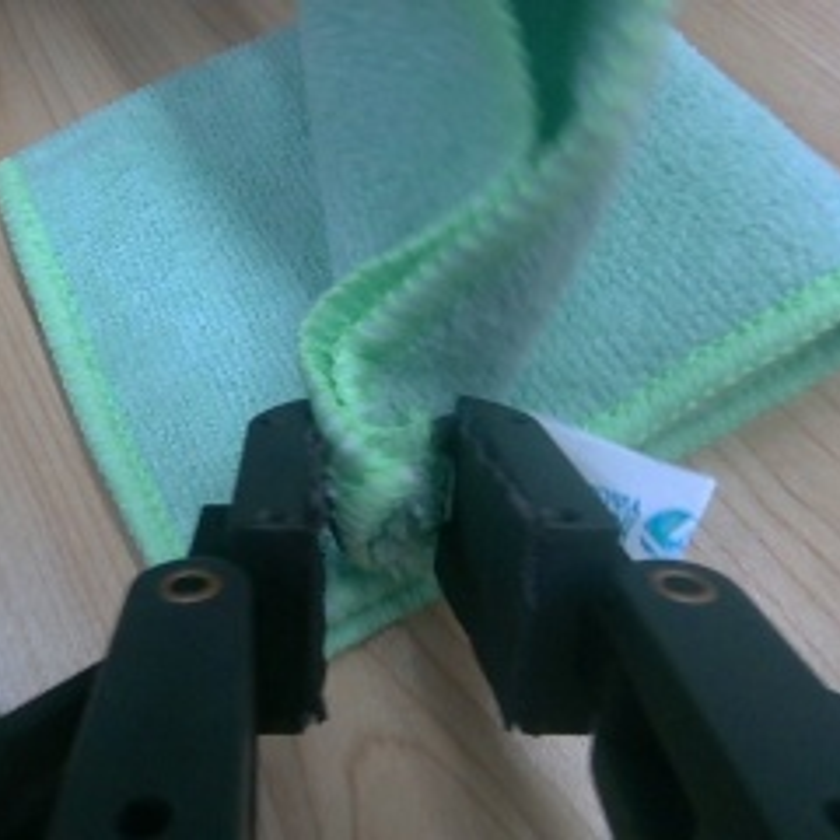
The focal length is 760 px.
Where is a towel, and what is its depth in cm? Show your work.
Pixel: (460, 197)
Endpoints: (93, 449), (735, 92)
Apparent span = √((735 − 93)² + (449 − 92)²) = 735 px
Real span ≈ 13.3 cm
Distance = focal length × real span ÷ apparent span = 760 × 13.3 ÷ 735 = 13.8 cm
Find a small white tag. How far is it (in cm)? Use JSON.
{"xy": [652, 495], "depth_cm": 8.8}
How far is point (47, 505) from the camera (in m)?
0.13
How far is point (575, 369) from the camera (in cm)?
10.9
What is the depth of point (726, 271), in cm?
11.8
